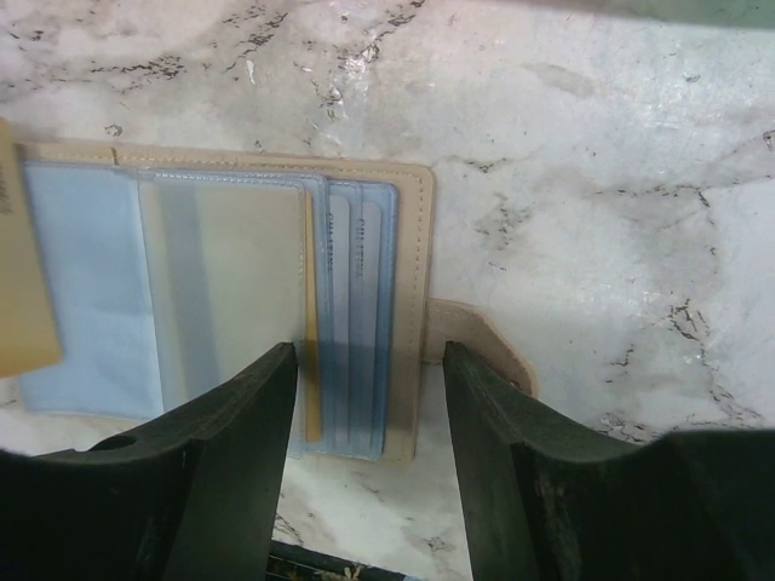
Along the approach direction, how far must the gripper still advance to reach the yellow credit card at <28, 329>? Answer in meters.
0.018
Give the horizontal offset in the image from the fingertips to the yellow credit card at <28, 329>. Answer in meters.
left by 0.123
